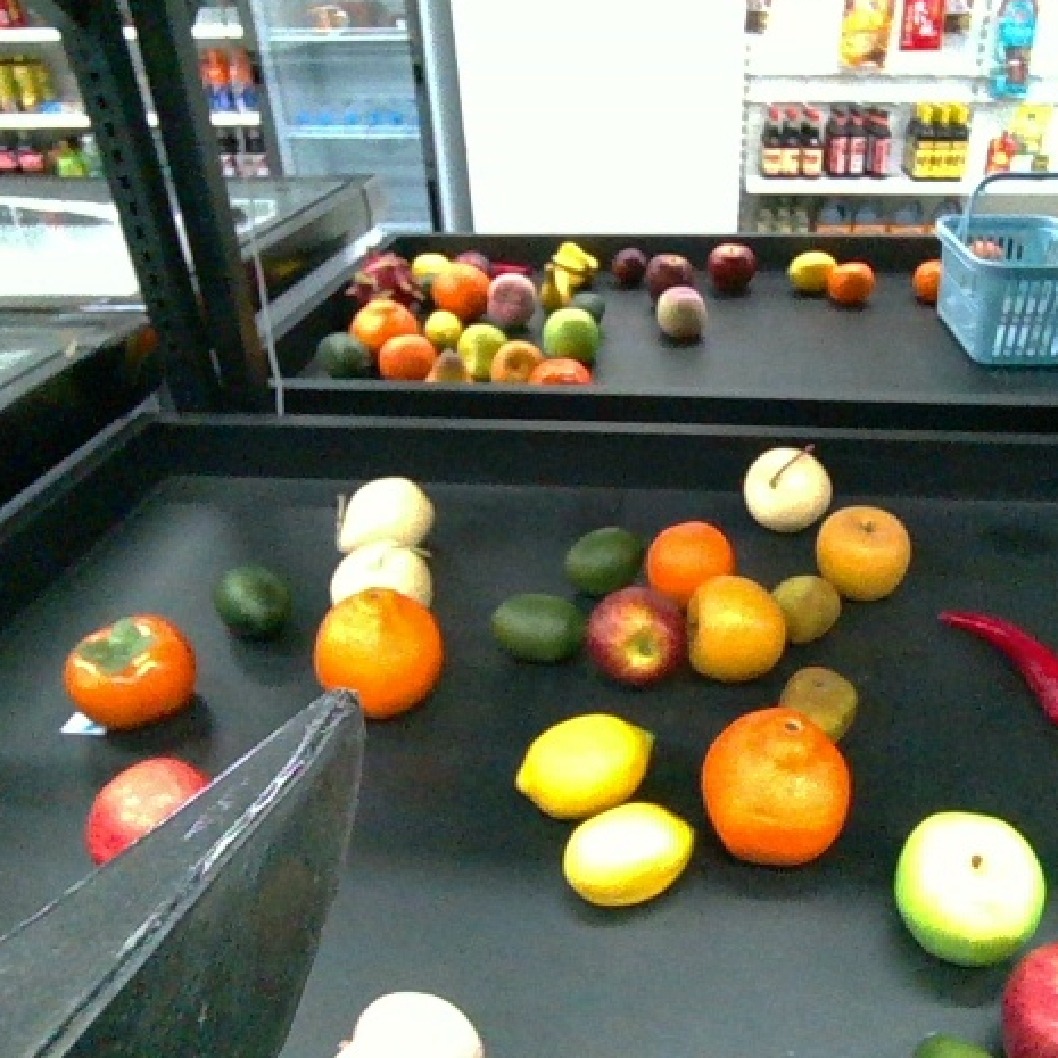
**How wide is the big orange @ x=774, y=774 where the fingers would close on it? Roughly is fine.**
approx. 0.10 meters

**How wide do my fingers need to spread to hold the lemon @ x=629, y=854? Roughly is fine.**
approx. 0.08 meters

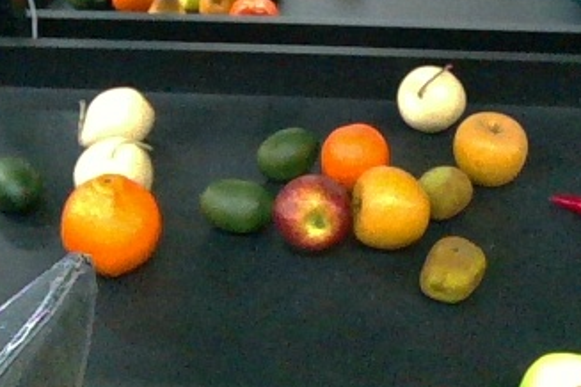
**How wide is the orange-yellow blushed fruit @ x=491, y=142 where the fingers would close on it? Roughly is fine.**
approx. 0.09 meters

